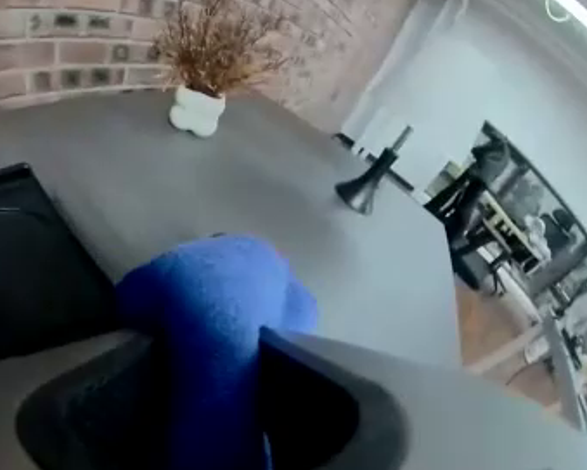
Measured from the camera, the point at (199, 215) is 0.321m away.
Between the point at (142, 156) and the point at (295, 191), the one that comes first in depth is the point at (142, 156).
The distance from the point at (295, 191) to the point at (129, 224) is 0.311m.
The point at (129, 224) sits 0.249m from the camera.
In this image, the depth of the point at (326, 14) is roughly 1.083m.
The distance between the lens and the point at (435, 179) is 3.148m.
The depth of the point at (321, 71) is 1.532m.
